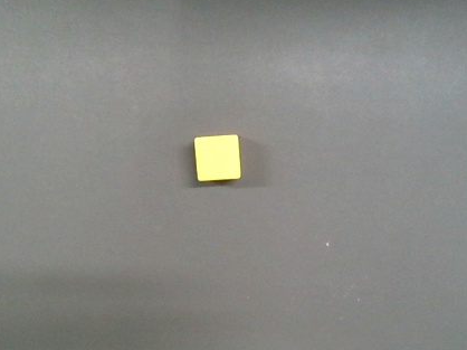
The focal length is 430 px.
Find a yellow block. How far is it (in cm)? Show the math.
Position in the image: (216, 151)
Endpoints: (216, 136), (219, 180)
Size in the image = √((219 − 216)² + (180 − 136)²) = 44 px
True size ≈ 5.1 cm
Depth = focal length × true size / size in the image = 430 × 5.1 / 44 = 49.8 cm
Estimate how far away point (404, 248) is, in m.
0.551
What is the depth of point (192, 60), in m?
0.526
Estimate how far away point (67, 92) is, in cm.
54.1
